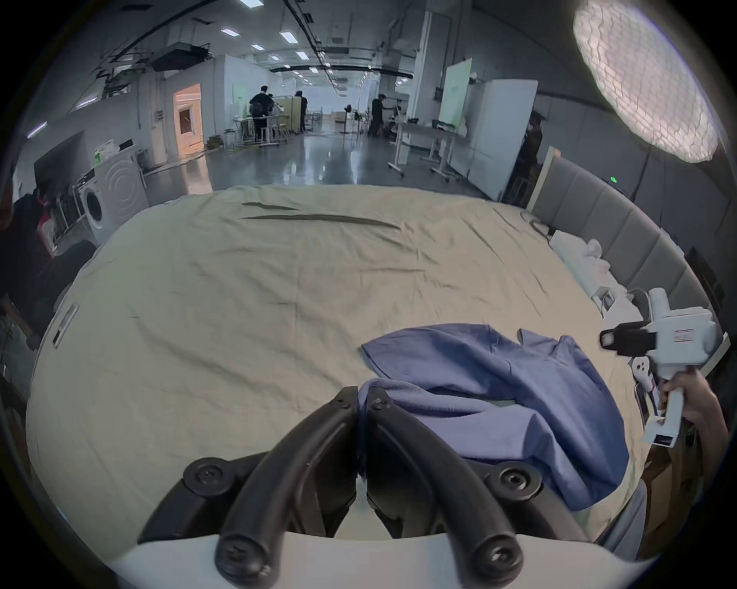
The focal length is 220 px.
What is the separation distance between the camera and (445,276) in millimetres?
413

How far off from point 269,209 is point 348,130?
6.317m

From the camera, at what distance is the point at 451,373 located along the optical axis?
0.261 m

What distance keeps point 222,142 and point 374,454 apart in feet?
23.205

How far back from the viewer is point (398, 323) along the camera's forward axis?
0.320 m

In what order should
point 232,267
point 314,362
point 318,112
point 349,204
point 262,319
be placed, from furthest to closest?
point 318,112
point 349,204
point 232,267
point 262,319
point 314,362

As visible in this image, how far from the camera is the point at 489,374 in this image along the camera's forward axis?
0.254 m

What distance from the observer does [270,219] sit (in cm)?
50.0

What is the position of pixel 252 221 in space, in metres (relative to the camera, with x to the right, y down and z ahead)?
(-0.298, -0.190, 0.488)

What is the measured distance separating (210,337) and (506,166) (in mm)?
3163

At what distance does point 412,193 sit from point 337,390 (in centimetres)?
73.2

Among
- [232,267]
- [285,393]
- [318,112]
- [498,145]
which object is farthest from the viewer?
[318,112]

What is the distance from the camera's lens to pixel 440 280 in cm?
40.3

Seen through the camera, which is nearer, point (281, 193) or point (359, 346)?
point (359, 346)

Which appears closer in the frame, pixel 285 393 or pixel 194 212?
pixel 285 393

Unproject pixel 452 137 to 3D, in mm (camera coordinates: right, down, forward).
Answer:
(1269, -2389, 2567)

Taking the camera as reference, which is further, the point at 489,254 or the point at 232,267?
the point at 489,254

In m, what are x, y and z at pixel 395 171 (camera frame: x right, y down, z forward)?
(0.381, -1.787, 2.791)

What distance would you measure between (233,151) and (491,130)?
17.250ft

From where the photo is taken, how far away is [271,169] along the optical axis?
2.608 metres

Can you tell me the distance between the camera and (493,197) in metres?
2.419

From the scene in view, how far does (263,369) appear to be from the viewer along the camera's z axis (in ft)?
0.797

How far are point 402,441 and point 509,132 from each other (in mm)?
3238
